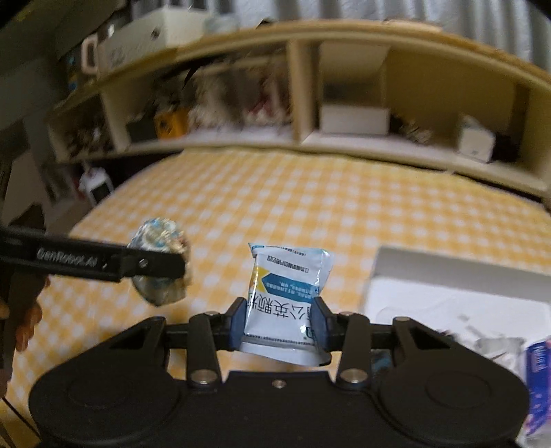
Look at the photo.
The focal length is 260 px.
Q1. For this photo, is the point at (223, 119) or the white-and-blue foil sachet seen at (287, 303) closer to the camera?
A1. the white-and-blue foil sachet seen at (287, 303)

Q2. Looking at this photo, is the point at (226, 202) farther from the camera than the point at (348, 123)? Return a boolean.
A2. false

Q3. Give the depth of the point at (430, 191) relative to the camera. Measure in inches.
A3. 17 inches

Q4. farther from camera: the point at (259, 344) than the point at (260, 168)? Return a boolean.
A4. false

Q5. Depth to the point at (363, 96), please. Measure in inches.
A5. 24 inches

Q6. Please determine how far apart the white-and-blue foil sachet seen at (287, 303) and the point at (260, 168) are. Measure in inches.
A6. 17 inches

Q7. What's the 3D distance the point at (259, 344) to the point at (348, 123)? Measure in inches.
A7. 23 inches

